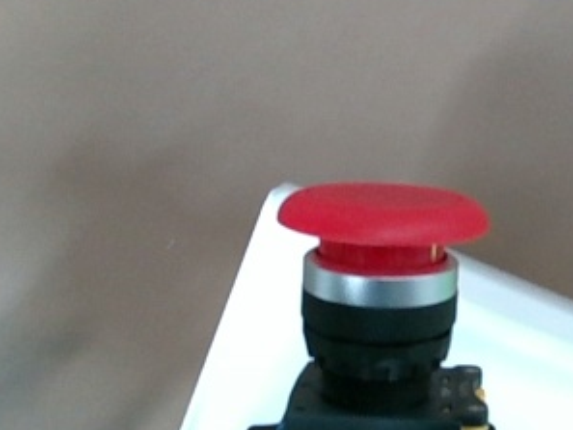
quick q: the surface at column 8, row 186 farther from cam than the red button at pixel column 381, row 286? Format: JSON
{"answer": true}
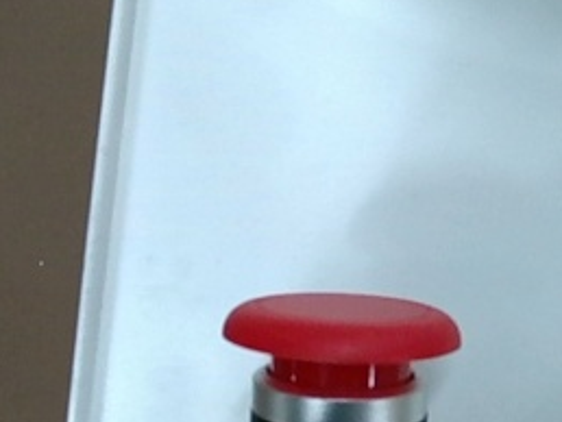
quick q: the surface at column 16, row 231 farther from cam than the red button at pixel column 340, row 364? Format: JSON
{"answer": true}
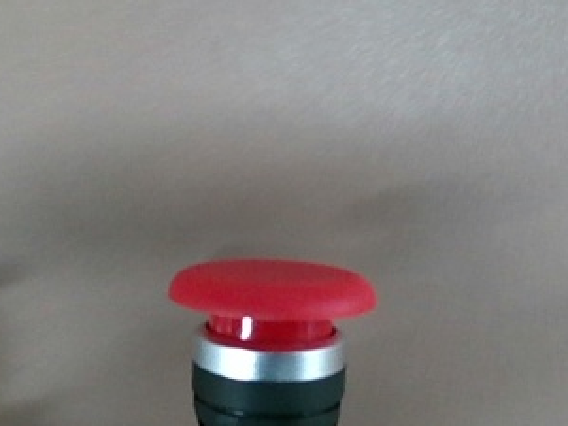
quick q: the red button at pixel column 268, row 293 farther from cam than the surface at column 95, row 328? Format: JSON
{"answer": false}
